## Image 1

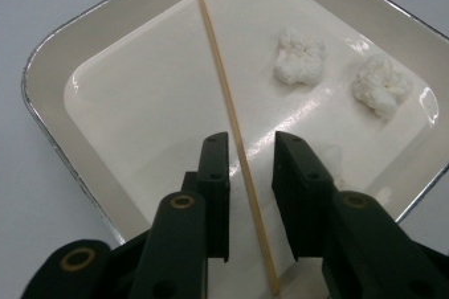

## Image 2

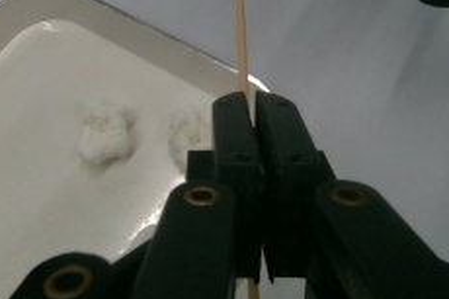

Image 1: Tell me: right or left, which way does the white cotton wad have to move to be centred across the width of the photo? left
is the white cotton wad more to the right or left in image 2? left
